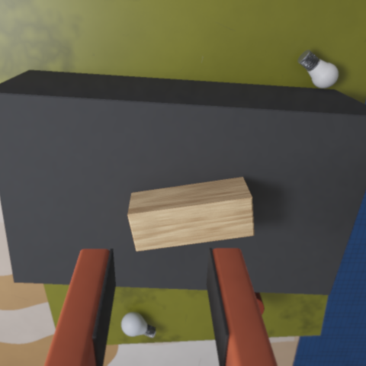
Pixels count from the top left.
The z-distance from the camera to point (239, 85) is 0.284 m.
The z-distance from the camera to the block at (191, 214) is 0.216 m.
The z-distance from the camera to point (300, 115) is 0.223 m.
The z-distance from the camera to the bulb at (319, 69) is 0.278 m.
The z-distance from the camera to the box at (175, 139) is 0.226 m.
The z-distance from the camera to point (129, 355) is 0.435 m.
